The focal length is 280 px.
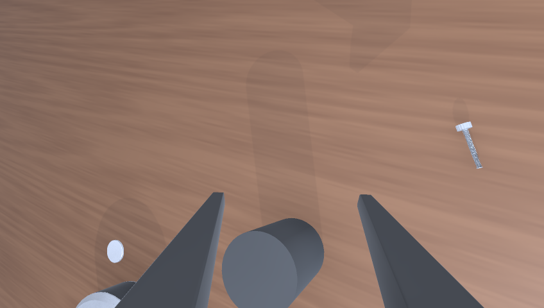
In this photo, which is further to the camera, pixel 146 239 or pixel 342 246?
pixel 146 239

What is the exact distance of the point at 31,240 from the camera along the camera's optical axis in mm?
311

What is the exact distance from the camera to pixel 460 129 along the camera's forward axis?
0.153 meters

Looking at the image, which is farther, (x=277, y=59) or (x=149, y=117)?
(x=149, y=117)

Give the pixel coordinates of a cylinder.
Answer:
[272,264]

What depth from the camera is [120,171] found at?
0.866 ft

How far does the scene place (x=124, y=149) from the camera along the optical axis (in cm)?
26.4

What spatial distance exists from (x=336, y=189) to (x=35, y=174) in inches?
13.12

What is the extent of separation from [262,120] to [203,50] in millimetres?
84

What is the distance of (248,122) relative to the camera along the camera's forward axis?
0.213 m

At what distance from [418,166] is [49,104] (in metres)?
0.371

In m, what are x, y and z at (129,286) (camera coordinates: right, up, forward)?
(-0.115, -0.107, 0.229)

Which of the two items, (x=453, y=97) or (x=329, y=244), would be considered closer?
(x=453, y=97)

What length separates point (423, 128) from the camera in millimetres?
166

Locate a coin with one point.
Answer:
(115, 251)

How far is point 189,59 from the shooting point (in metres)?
0.241

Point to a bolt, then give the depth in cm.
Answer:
[466, 134], 15.3 cm

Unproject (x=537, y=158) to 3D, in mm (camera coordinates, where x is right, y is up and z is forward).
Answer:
(134, -2, 144)

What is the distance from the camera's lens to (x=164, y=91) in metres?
0.250

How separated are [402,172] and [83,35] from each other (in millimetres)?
338
